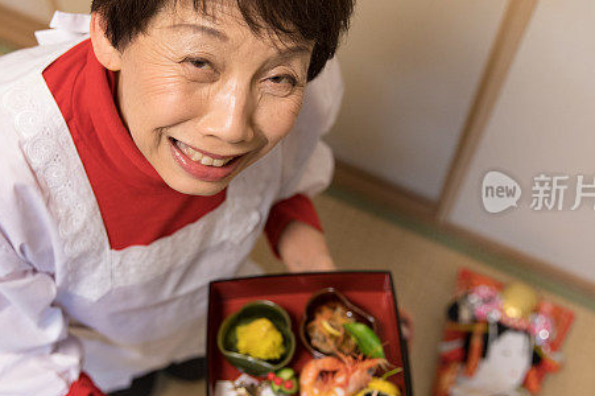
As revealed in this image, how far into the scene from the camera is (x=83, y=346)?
1.32 metres

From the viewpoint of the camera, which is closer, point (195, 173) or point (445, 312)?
point (195, 173)

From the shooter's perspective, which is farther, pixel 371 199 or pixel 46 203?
pixel 371 199

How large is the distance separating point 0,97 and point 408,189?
3.76 feet

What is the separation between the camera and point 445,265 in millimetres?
1908

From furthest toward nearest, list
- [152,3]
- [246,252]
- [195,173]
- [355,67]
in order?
[355,67] > [246,252] > [195,173] > [152,3]

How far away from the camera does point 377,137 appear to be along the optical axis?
5.97 feet

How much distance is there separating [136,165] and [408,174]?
103 cm

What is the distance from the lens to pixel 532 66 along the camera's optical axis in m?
1.43

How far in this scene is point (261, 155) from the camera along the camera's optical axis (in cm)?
93

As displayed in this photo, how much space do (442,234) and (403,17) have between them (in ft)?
2.11

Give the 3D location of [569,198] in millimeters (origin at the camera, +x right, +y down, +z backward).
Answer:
(524, 1, -1680)

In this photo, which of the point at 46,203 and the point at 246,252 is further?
the point at 246,252

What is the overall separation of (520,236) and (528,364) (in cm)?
28

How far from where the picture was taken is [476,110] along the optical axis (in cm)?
158

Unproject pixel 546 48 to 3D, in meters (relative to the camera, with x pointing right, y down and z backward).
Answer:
(0.39, -0.24, -1.38)

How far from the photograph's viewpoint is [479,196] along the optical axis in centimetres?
179

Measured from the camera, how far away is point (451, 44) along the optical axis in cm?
147

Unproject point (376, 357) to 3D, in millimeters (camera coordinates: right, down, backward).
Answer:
(97, 196, -1059)

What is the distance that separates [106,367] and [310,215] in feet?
1.43

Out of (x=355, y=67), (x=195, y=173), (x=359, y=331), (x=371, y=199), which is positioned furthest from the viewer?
(x=371, y=199)

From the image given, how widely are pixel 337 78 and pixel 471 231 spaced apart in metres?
0.81

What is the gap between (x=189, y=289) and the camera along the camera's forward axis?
4.02 feet
